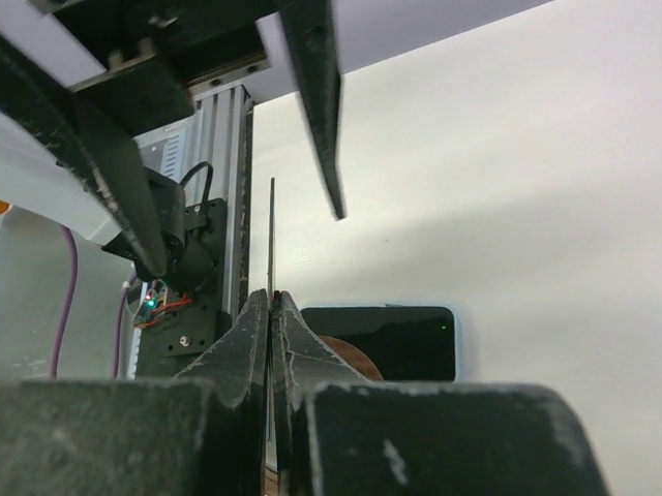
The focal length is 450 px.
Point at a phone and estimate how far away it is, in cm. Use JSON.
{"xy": [393, 341], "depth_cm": 38.8}
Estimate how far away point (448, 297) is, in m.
0.396
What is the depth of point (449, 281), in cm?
40.3
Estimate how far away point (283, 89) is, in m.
0.671
